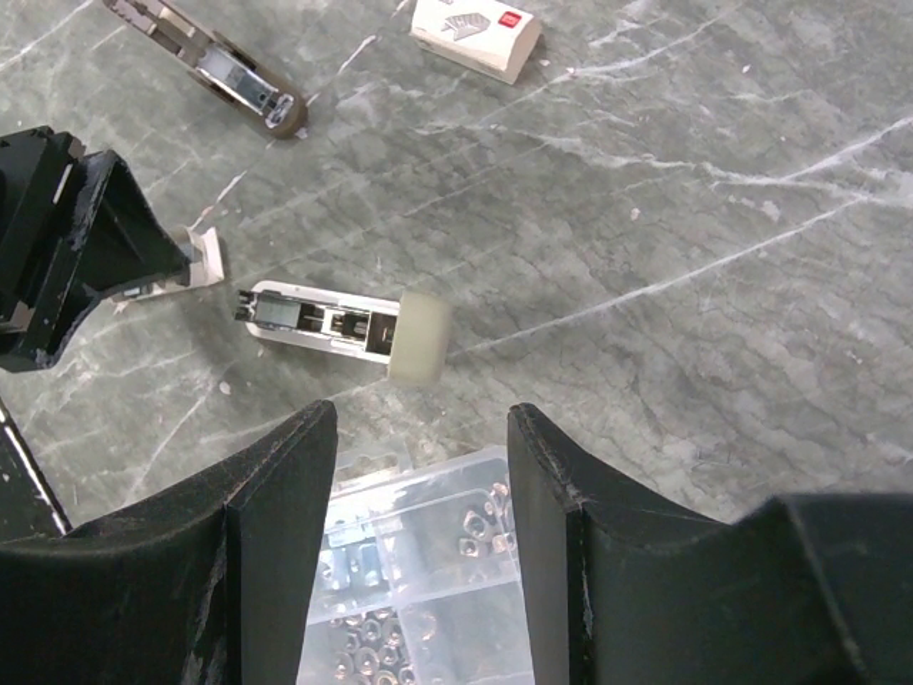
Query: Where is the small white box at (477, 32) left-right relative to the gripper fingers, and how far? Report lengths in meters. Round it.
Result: 0.02 meters right
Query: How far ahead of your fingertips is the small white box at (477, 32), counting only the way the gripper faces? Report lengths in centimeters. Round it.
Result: About 20 centimeters
